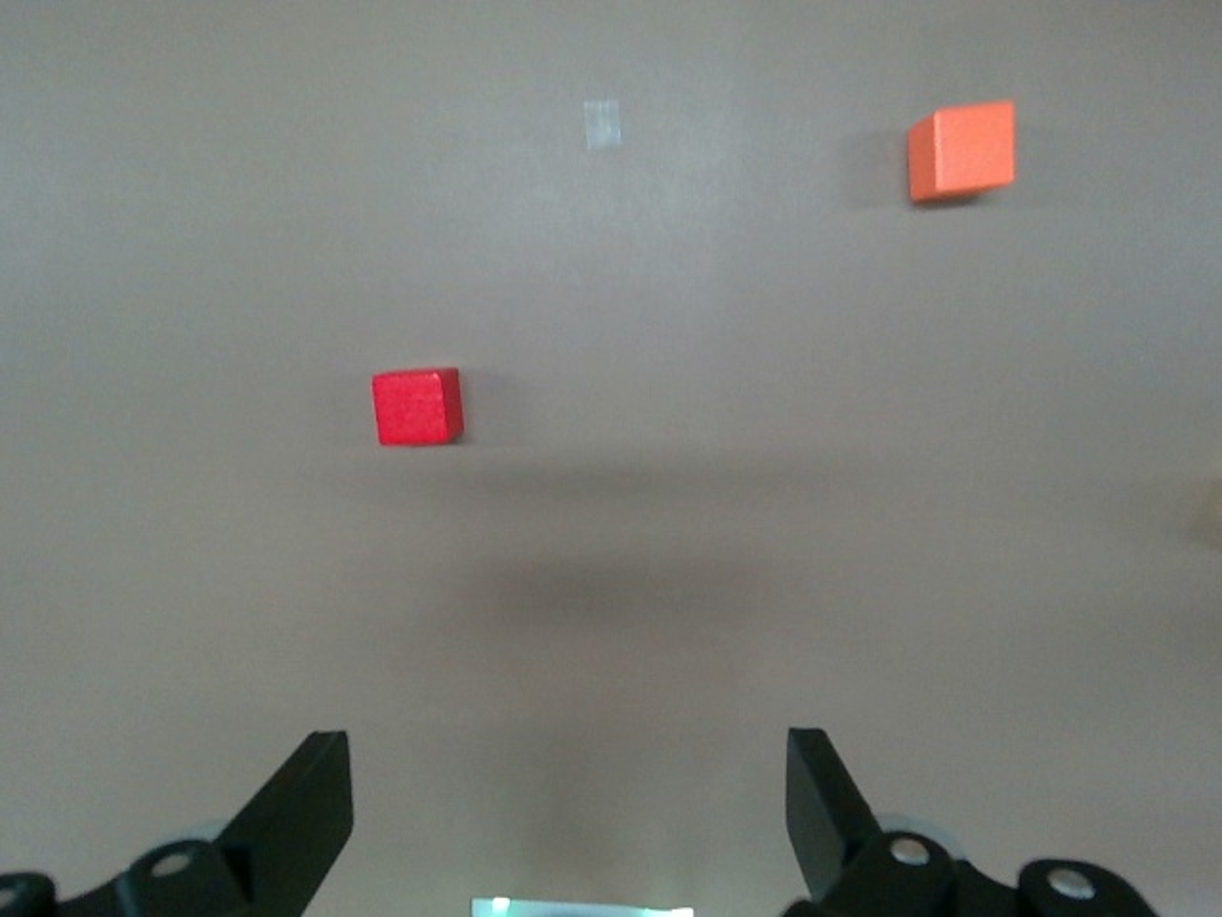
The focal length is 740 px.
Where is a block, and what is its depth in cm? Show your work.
Location: (961, 151)
Endpoints: (956, 108), (968, 193)
Size in the image = sqrt((968 - 956)^2 + (193 - 108)^2) = 86 px
Physical size: about 5.3 cm
Distance = focal length * physical size / size in the image = 740 * 5.3 / 86 = 45.6 cm
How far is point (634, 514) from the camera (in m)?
0.568
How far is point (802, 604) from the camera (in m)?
0.581
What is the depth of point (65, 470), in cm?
57.2
